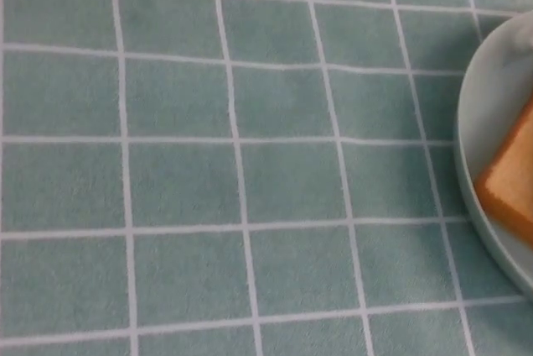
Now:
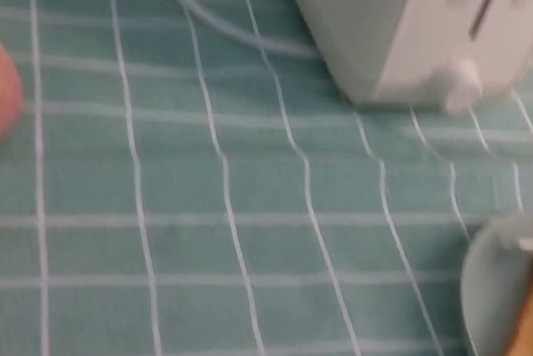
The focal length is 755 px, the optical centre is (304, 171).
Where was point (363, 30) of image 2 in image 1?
out of view
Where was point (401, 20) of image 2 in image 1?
out of view
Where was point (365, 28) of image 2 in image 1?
out of view
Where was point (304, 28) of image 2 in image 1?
out of view
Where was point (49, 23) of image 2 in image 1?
out of view
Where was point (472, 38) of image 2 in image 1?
out of view
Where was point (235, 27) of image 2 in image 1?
out of view
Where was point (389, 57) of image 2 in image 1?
out of view
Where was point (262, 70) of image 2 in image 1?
out of view
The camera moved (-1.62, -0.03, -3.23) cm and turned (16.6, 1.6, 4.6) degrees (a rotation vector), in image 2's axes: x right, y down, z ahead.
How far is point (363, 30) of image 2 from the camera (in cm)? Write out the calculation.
Match in image 1: out of view, so can't triangulate
Depth ≈ 45.0 cm
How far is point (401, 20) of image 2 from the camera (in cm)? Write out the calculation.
Match in image 1: out of view, so can't triangulate
Depth ≈ 43.0 cm
